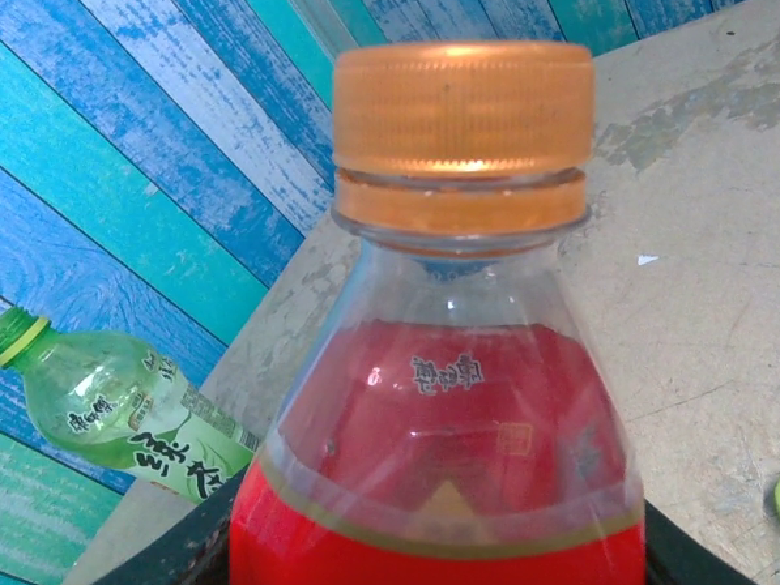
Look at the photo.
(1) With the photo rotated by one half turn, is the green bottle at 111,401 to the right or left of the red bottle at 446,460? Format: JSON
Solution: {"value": "right"}
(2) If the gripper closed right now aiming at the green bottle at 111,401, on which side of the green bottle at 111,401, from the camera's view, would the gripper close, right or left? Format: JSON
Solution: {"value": "right"}
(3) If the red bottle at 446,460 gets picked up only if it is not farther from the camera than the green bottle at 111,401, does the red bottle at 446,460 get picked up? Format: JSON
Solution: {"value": "yes"}
